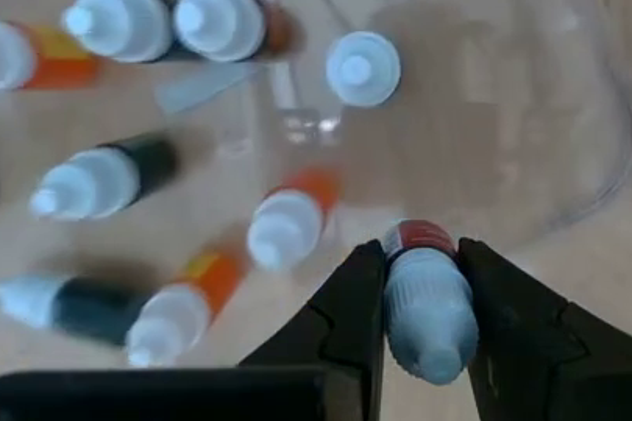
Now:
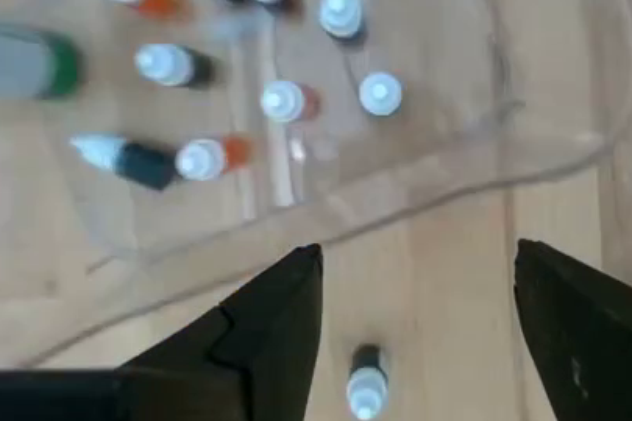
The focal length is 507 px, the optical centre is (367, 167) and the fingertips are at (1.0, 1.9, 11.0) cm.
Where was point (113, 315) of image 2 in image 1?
out of view
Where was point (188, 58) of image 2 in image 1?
[127, 167]
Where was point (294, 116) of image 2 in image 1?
[305, 254]
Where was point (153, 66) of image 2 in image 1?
[68, 205]
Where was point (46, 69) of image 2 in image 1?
out of view
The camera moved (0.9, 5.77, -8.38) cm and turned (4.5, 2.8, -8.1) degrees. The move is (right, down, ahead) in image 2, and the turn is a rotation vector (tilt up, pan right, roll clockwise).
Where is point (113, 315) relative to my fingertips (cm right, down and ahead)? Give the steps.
In image 1: out of view, so can't triangulate
Depth: about 26.5 cm
Right of the camera = (x - centre x) * depth / focal length = (113 - 367) * 26.5 / 507 = -13.3 cm
Down from the camera = (y - centre y) * depth / focal length = (315 - 167) * 26.5 / 507 = 7.7 cm
From the fingertips = (right, down, depth) - fingertips = (-13.3, 7.7, 26.5) - (1.0, 1.9, 11.0) = (-14.3, 5.8, 15.5) cm
Between the fingers? no
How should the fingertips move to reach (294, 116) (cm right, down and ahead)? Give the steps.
In image 1: (305, 254)
Lens distortion: small
Without the rotation = (305, 254) rotated by (-4.5, -2.8, 8.1) degrees = (264, 285)
Shift in y = 285 - 116 = 169 px
Pixels from centre = 285 - 167 = 118 px
Depth = (focal length * move down - pixels from centre * move ahead) / shift = (507 * 5.77 - 118 * (-8.38)) / 169 = (2925.39 - (-988.84)) / 169 = 3914.23 / 169 = 23.2 cm
Right of the camera = (x - centre x) * depth / focal length = (294 - 367) * 23.2 / 507 = -3.3 cm
Down from the camera = (y - centre y) * depth / focal length = (116 - 167) * 23.2 / 507 = -2.3 cm
From the fingertips = (right, down, depth) - fingertips = (-3.3, -2.3, 23.2) - (1.0, 1.9, 11.0) = (-4.3, -4.2, 12.2) cm
Between the fingers? no
